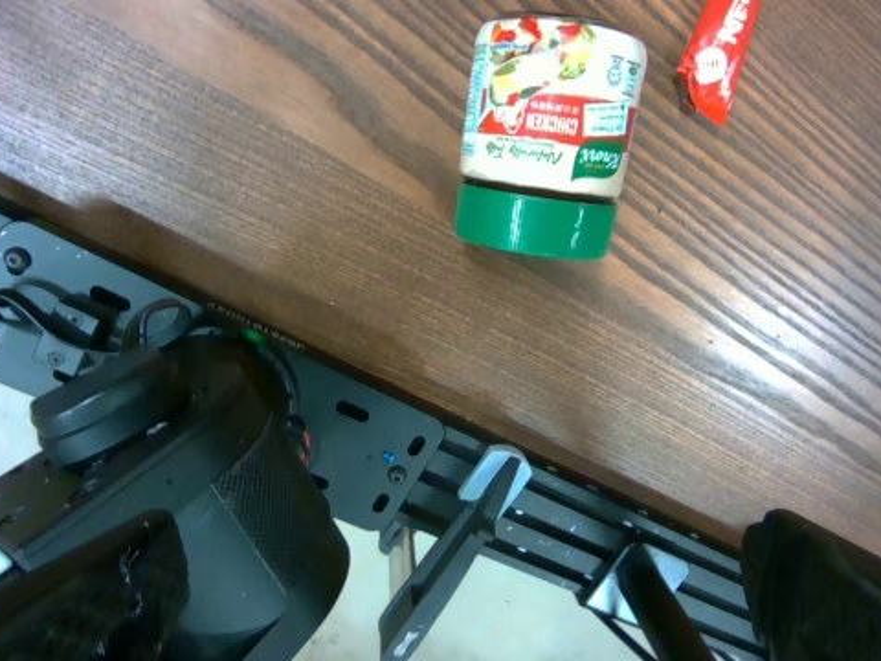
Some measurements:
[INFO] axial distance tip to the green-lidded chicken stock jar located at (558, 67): 156 millimetres.
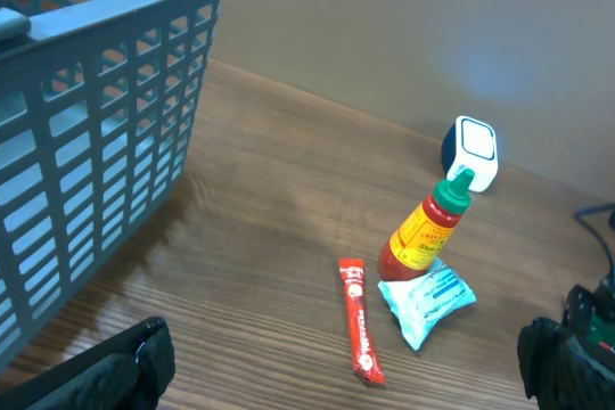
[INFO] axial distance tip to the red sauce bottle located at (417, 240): 298 millimetres.
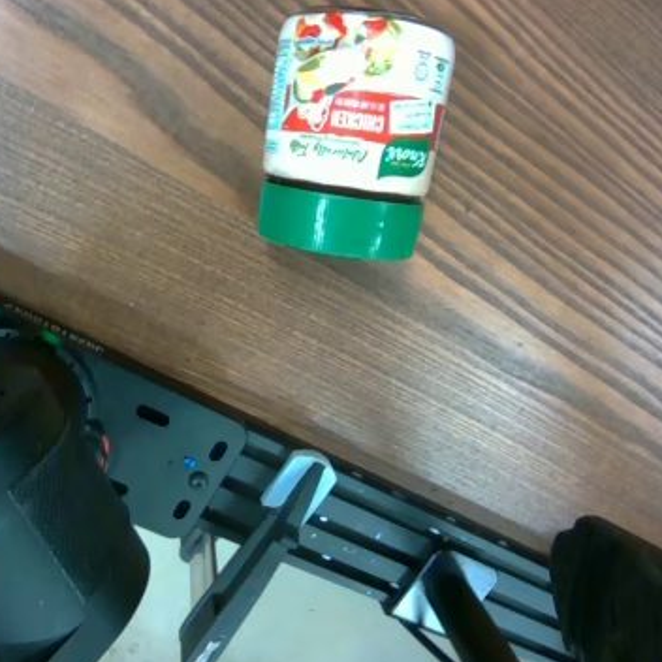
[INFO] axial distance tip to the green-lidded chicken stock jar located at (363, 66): 155 millimetres.
